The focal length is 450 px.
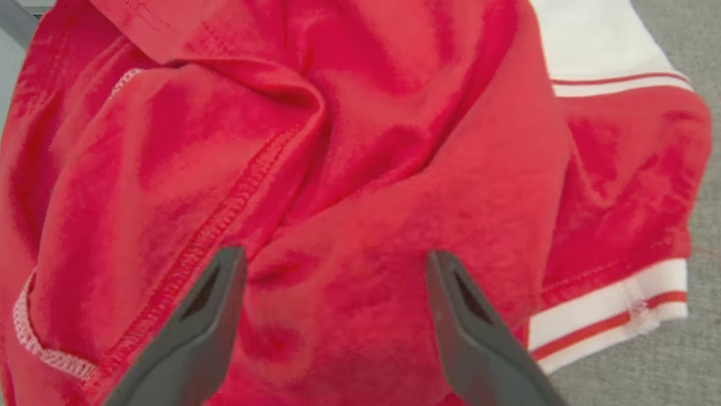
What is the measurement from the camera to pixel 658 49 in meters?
0.154

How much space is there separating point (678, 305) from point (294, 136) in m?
0.106

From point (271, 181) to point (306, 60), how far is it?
0.040m

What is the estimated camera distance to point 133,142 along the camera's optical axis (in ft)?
0.388

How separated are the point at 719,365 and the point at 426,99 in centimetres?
10.2

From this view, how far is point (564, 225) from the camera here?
125 millimetres

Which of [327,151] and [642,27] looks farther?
[642,27]

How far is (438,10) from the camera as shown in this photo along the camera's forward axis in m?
0.130

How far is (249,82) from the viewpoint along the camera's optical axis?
0.410ft

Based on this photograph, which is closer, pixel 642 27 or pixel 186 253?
pixel 186 253

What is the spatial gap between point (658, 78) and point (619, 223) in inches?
1.96

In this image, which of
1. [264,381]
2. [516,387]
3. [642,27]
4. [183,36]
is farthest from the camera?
[642,27]

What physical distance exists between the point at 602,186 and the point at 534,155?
0.099ft

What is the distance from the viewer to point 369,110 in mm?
122

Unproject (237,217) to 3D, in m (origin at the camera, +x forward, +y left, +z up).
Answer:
(0.118, 0.033, -0.004)

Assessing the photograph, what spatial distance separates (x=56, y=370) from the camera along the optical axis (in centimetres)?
12.4

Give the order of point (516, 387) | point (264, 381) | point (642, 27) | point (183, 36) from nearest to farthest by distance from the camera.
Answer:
point (516, 387) → point (264, 381) → point (183, 36) → point (642, 27)

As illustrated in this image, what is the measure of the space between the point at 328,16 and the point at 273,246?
71 millimetres

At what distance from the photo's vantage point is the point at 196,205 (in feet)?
0.384

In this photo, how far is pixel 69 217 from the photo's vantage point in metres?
0.121

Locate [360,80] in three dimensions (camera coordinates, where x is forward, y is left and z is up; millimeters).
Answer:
(128, 0, 34)

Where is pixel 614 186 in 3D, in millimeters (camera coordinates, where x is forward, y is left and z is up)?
(126, -67, 4)

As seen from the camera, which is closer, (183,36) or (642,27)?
(183,36)
